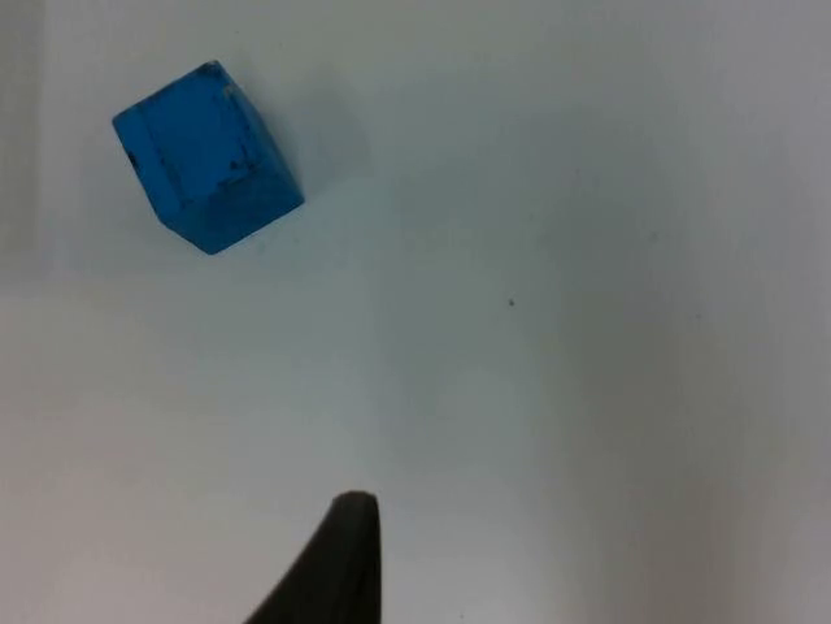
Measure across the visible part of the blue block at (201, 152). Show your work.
True size: about 6.8 cm
Edges: (164, 87), (248, 235)
Size in the image = sqrt((248 - 164)^2 + (235 - 87)^2) = 170 px
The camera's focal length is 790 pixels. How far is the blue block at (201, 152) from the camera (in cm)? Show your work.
Distance = focal length * true size / size in the image = 790 * 6.8 / 170 = 31.6 cm
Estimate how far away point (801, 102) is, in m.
0.324
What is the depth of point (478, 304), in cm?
33.0
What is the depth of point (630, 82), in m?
0.337
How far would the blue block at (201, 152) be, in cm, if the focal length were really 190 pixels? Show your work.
Distance = focal length * true size / size in the image = 190 * 6.8 / 170 = 7.6 cm
